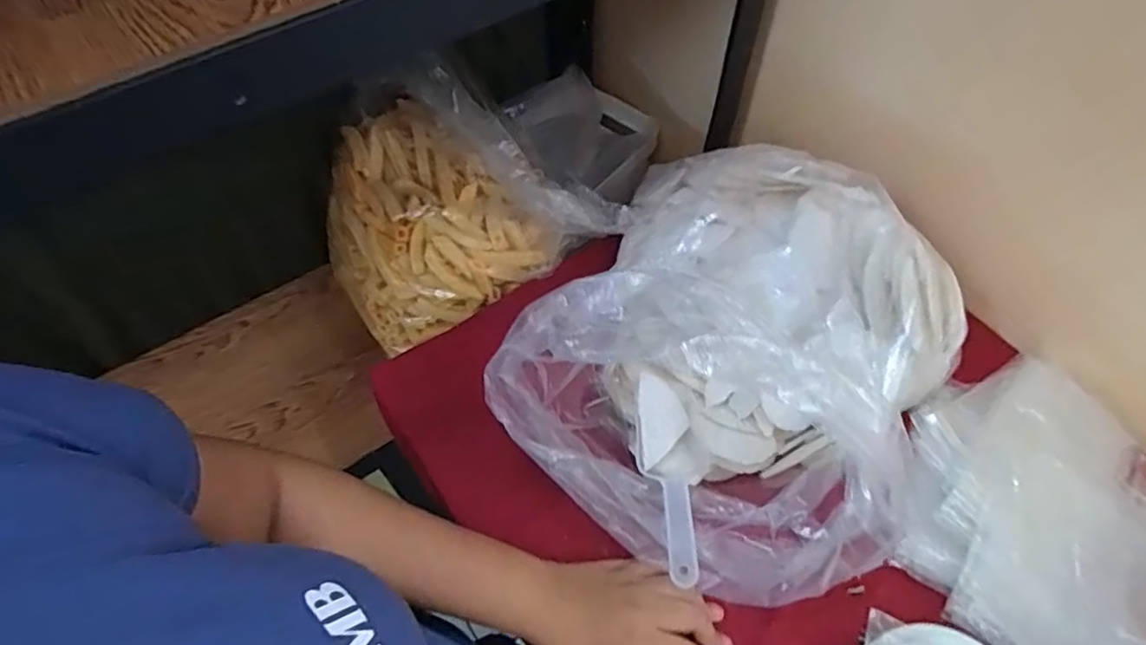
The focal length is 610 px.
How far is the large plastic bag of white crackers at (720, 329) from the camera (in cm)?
45.0
